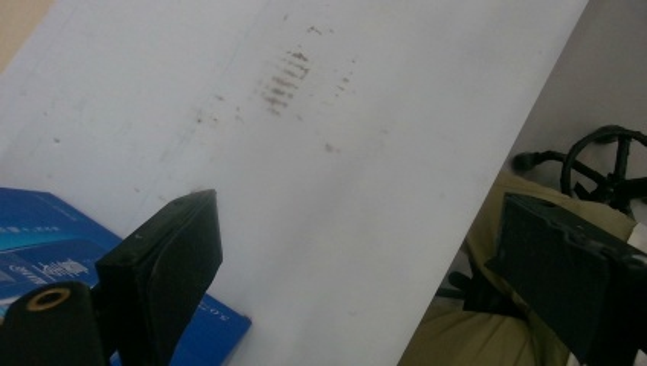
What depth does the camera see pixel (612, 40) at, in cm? 105.1 centimeters
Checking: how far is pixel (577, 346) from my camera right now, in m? 0.067 meters
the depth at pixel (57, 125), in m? 0.343 meters
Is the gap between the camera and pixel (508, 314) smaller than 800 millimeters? yes
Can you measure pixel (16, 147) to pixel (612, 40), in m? 1.489 meters
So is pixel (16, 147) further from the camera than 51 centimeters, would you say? no
